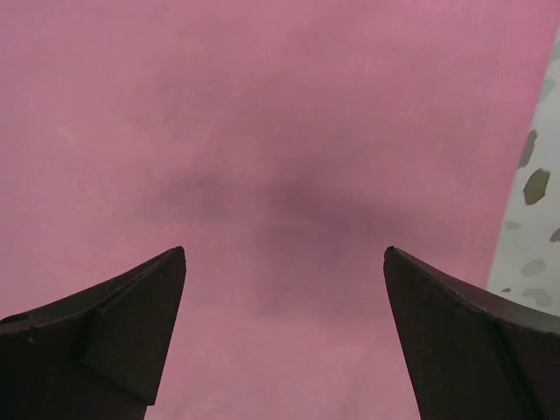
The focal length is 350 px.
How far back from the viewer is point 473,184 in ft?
0.644

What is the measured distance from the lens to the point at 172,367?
0.810 feet

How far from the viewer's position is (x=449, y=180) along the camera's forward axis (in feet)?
0.645

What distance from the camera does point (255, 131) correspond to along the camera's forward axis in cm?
19.6

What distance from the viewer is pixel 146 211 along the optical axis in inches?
8.41

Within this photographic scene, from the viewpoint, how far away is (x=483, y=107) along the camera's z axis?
0.184 metres

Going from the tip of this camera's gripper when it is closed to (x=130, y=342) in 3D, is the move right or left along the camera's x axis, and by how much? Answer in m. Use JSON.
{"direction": "left", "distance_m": 0.043}

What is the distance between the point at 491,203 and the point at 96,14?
24.4 centimetres

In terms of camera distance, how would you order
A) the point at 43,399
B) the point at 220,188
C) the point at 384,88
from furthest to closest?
the point at 220,188 > the point at 384,88 > the point at 43,399

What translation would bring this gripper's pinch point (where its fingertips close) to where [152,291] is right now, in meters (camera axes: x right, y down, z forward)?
(-0.043, 0.007, -0.037)

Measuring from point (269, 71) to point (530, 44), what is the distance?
13.5 centimetres

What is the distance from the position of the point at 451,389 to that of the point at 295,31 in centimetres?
17.3

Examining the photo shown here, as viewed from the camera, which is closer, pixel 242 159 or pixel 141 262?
pixel 242 159

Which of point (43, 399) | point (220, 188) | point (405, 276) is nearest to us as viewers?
point (43, 399)

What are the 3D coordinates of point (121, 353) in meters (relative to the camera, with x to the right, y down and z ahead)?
(-0.045, 0.037, 0.092)

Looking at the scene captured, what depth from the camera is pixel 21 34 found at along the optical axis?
18.8 cm

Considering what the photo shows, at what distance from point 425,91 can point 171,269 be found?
15.7cm

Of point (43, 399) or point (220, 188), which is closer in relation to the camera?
point (43, 399)

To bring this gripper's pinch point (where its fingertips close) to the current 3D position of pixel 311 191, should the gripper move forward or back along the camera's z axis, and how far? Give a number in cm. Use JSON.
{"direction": "forward", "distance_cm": 5.4}

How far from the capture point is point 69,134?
0.202 metres

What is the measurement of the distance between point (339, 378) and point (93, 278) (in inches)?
7.18

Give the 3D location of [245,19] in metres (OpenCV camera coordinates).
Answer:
(-0.022, -0.103, 0.179)

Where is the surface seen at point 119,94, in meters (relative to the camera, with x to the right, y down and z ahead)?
(-0.095, -0.069, 0.194)

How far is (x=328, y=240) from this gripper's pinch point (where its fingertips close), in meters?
0.068

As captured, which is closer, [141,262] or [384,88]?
[384,88]

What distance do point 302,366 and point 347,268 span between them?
0.265ft

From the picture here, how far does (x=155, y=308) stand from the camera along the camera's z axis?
0.377 ft
